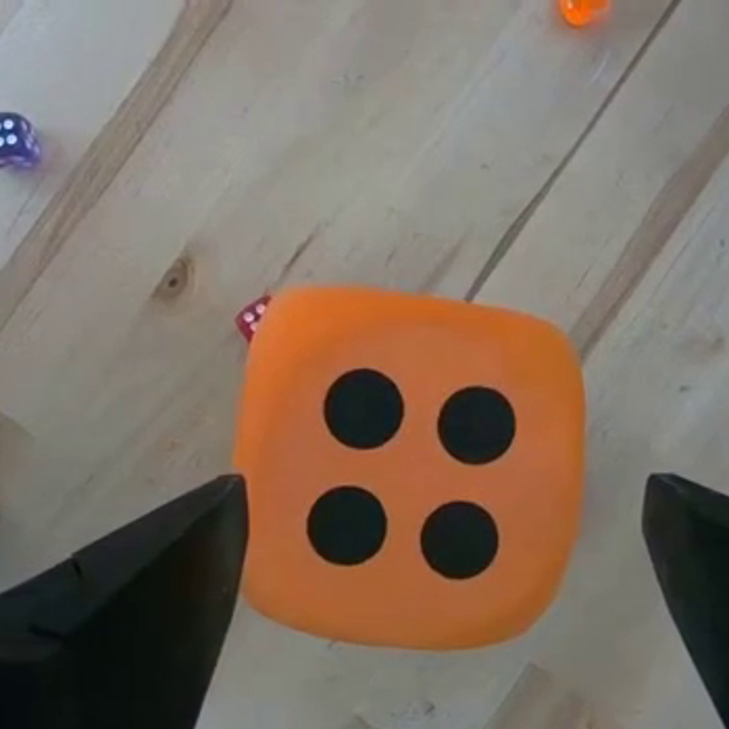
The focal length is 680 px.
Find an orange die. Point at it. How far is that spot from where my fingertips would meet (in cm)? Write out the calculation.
Where the fingertips would meet: pixel (451, 498), depth ≈ 11.0 cm
Orange die: pixel (411, 469), depth ≈ 14.6 cm
Forward = object depth − fingertip depth = 14.6 − 11.0 = 3.6 cm
Right of the fingertips ≈ -0.5 cm
Down from the fingertips ≈ 0.0 cm
Distance = √(forward² + right² + down²) = √(3.6² + (-0.5)² + 0.0²) = 3.6 cm
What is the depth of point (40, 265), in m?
0.218
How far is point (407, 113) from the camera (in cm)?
22.5
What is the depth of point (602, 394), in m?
0.230
